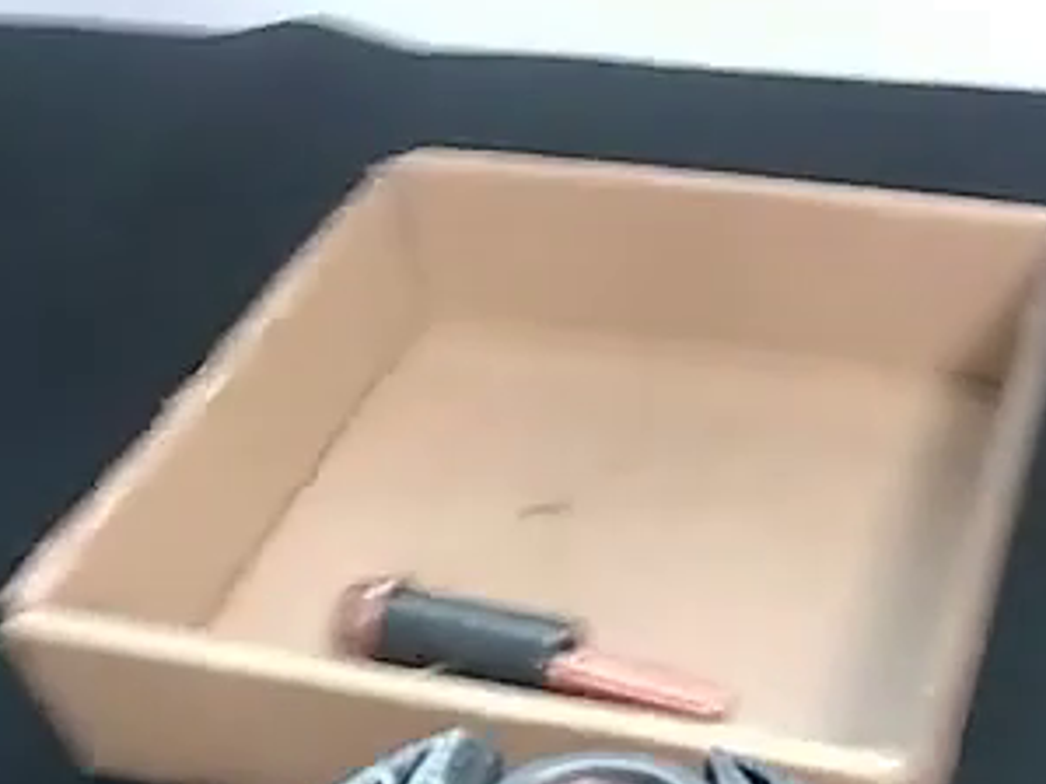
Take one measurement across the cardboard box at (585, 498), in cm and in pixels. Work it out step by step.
Actual size ≈ 16.5 cm
Edge pixels: (124, 455), (1005, 539)
Apparent size = √((1005 - 124)² + (539 - 455)²) = 885 px
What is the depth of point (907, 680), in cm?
29.4
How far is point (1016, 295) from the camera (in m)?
0.338
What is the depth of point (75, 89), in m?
0.505
